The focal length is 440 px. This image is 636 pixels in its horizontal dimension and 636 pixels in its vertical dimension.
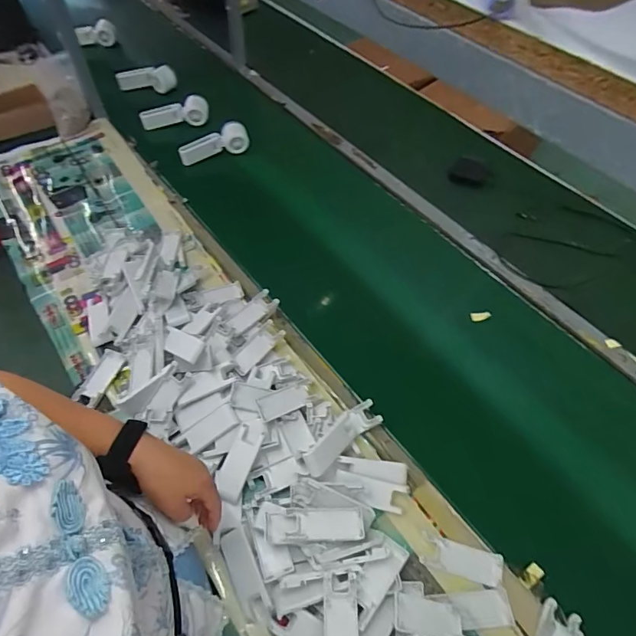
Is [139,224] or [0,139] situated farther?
[0,139]

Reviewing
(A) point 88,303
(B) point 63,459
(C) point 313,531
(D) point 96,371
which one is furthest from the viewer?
(A) point 88,303

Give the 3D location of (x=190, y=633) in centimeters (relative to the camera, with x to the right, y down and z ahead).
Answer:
(-11.9, 29.3, 40.8)

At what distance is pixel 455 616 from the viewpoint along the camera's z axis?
544mm

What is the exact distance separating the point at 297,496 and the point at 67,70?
111.6cm

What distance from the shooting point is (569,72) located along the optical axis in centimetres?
24.3

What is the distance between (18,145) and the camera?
103.0cm

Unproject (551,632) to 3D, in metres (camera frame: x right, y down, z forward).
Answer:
(0.281, 0.380, 0.548)

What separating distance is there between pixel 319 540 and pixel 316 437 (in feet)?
0.460

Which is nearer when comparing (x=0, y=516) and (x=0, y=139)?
(x=0, y=516)

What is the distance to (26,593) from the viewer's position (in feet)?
0.702

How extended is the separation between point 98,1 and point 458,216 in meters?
1.742

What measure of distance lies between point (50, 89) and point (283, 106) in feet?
1.946

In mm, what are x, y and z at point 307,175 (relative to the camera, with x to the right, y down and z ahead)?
(-27, -352, 1085)

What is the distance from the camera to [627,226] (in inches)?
38.39

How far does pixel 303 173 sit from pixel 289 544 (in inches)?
32.67

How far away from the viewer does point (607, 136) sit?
0.245m

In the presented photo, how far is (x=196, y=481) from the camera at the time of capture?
0.469 m

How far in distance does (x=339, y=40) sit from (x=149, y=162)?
2.415ft

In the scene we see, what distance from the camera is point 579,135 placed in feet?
0.837

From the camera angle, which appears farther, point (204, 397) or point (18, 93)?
point (18, 93)

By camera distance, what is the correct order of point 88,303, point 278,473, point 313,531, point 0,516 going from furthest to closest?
point 88,303 → point 278,473 → point 313,531 → point 0,516

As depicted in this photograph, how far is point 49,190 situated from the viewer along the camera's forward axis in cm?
97.0
